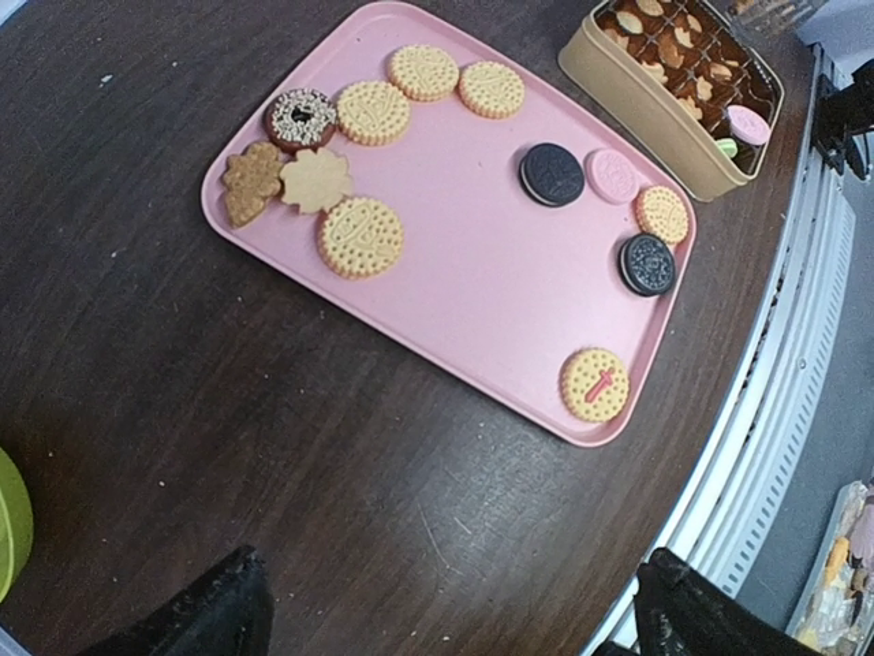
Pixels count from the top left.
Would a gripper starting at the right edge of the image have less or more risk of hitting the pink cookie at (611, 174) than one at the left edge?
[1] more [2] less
[1] more
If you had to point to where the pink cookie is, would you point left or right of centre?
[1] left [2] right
[2] right
